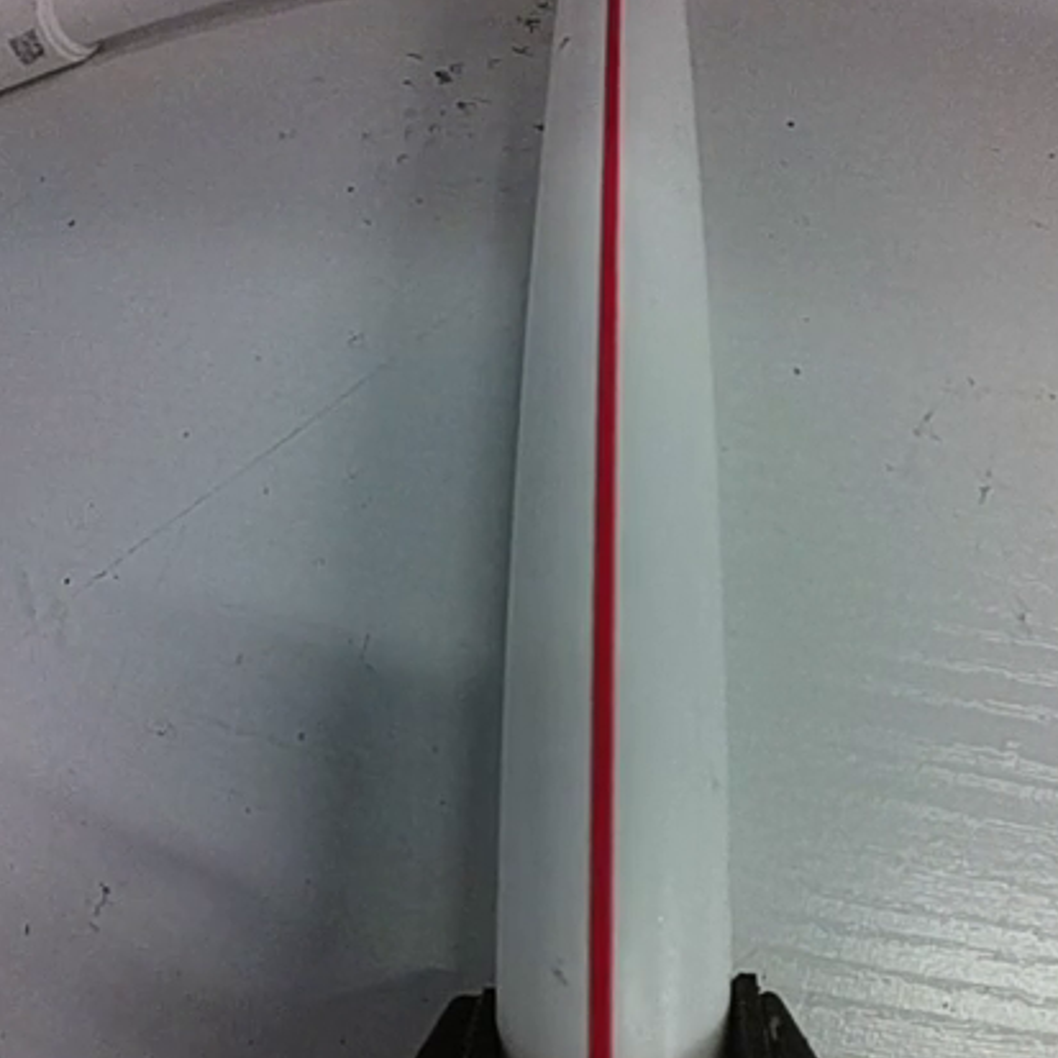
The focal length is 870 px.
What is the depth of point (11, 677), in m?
0.118
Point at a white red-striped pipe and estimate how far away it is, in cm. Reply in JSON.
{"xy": [613, 892], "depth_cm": 8.6}
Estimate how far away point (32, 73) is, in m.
0.184
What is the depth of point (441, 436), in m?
0.127
